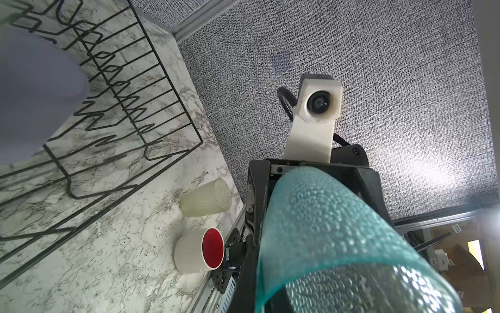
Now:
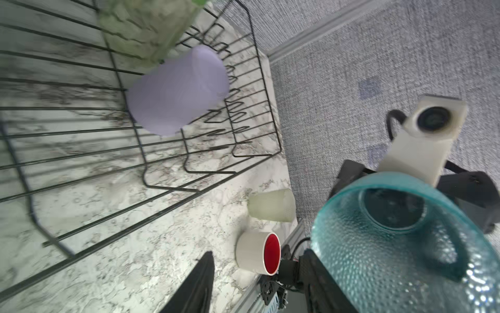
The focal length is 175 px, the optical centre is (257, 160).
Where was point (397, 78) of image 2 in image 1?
[302, 51]
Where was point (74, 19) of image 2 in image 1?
out of view
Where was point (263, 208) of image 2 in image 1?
[198, 205]
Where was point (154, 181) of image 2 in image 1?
[16, 227]
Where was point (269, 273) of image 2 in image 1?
[214, 267]
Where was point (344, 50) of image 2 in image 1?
[253, 24]
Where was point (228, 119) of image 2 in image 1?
[127, 118]
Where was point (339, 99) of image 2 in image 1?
[257, 76]
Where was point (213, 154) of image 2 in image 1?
[115, 164]
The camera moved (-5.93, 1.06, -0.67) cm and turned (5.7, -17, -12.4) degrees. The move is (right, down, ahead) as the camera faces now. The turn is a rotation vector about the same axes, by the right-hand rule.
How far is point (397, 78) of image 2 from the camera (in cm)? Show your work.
In image 1: (302, 51)
Lens distortion: small, but non-square pixels can throw off triangulation
Depth ≈ 60.9 cm
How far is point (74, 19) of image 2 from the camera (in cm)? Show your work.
In image 1: out of view, so can't triangulate
Depth ≈ 23.0 cm
